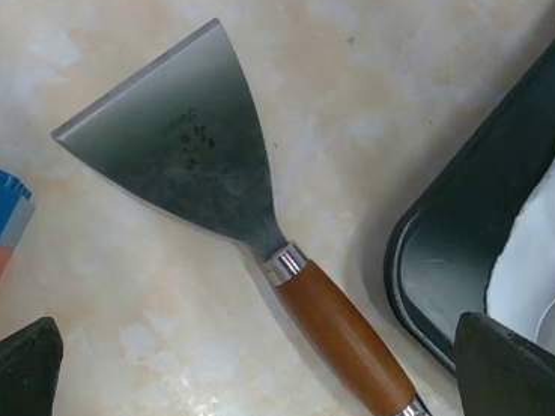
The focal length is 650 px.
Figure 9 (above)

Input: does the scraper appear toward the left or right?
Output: left
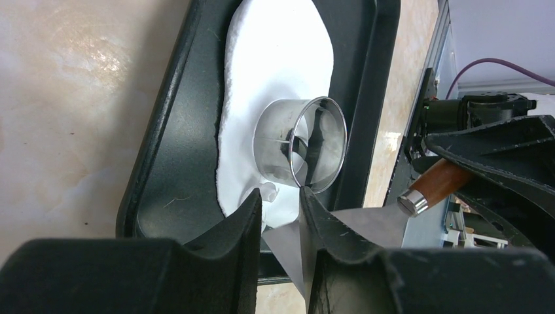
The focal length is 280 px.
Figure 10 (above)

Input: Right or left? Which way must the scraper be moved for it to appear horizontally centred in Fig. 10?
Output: left
